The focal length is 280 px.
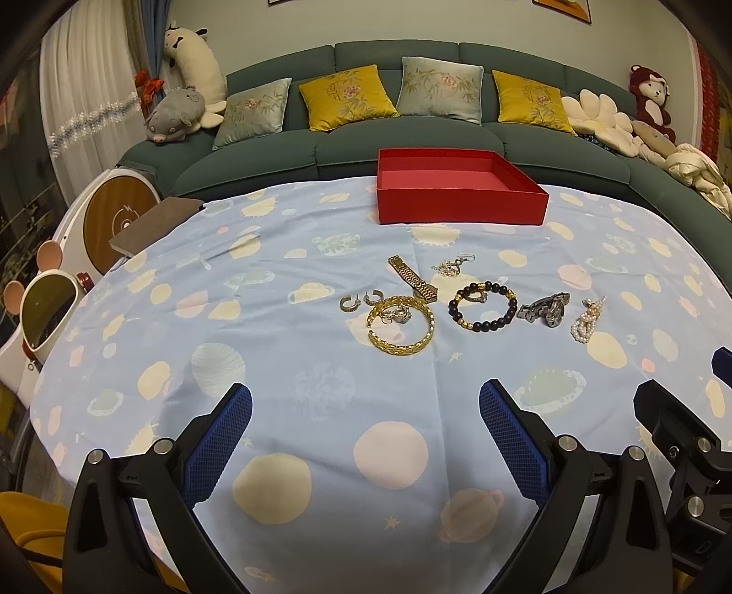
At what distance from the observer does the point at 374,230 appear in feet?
1.15

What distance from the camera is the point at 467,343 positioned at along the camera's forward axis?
0.709 ft

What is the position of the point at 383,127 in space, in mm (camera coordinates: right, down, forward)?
(63, -716, 965)

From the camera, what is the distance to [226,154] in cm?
101.7

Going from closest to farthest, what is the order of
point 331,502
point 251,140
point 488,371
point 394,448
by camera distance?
point 331,502, point 394,448, point 488,371, point 251,140

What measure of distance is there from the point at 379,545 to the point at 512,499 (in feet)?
0.27

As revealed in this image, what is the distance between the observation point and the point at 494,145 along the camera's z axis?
0.85m

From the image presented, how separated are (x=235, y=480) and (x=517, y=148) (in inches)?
46.41

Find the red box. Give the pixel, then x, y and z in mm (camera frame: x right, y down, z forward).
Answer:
(460, 194), at (116, -141, 324)

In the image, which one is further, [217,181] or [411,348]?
[217,181]

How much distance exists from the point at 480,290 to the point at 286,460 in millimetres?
219

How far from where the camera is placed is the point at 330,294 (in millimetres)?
274

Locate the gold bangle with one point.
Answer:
(401, 326)

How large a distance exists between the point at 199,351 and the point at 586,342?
0.33m

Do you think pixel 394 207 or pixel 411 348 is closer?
pixel 411 348

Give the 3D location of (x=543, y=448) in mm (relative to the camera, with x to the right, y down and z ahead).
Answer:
(51, 41, 63)

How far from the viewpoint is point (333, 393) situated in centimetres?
19.7

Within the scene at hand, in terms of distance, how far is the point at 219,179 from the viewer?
0.97 metres

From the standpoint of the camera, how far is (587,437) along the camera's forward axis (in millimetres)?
140
